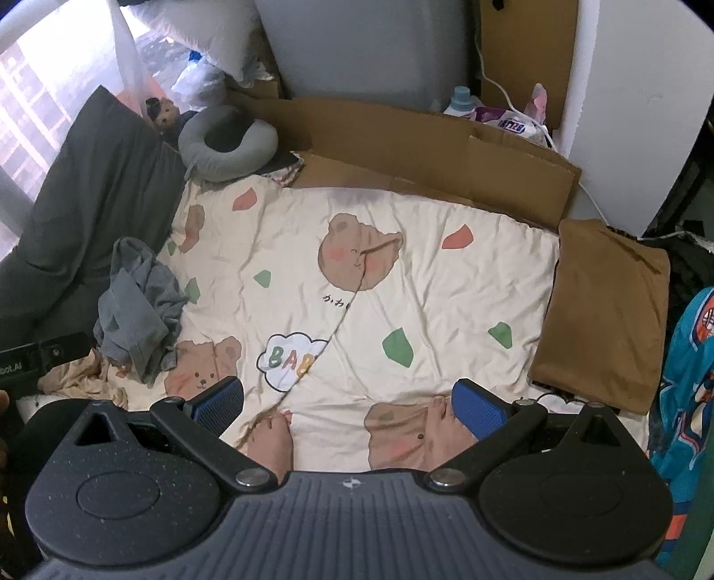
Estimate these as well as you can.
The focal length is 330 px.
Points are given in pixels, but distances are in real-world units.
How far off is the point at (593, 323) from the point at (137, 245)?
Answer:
roughly 1102 mm
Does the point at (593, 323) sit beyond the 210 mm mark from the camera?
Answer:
yes
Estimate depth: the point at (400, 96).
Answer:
I'd estimate 694 mm.
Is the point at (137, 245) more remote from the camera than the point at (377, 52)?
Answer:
yes
